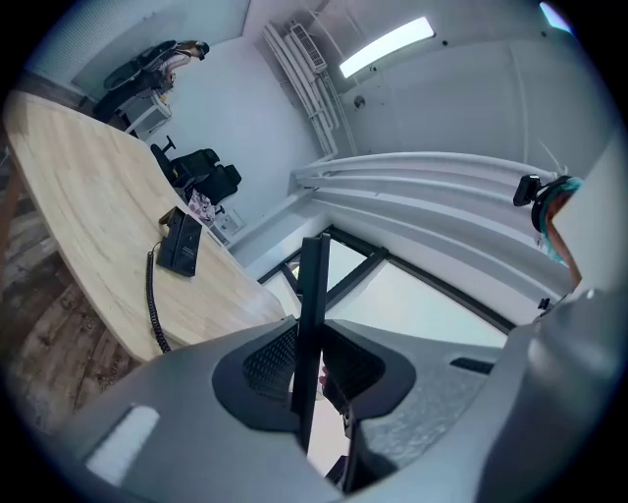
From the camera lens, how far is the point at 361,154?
2458mm

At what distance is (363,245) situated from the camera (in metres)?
1.609

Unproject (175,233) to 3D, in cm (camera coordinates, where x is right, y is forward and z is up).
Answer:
(-40.3, 34.1, 4.7)

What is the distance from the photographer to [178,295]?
0.284m

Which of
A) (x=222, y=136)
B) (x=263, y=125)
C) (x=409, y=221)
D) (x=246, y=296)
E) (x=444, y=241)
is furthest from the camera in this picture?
(x=263, y=125)

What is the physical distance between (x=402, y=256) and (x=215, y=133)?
3.067 m

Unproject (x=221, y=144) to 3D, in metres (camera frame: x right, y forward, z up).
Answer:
(-1.465, 1.858, 1.669)

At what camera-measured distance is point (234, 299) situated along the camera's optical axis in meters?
0.549

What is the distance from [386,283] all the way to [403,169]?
0.963 meters

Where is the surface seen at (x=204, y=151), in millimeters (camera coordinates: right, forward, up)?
(-1614, 1681, 1454)

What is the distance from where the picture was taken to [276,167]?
2.454m

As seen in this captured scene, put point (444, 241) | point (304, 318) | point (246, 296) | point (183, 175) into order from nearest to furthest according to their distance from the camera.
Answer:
point (304, 318) → point (246, 296) → point (444, 241) → point (183, 175)

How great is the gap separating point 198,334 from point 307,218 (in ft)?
6.128

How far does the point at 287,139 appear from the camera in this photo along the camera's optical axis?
2335 millimetres

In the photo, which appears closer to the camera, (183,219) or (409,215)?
(183,219)

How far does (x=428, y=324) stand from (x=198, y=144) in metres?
3.502

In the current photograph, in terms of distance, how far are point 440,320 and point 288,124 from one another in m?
3.429

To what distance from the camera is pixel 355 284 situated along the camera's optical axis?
4.211 feet

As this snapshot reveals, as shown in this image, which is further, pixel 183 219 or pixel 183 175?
pixel 183 175

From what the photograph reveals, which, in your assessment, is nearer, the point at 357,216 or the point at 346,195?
the point at 357,216

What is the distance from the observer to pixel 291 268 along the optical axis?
1968 millimetres

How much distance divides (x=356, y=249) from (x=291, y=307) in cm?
96.0

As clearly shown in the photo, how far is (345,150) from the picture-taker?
244.7cm
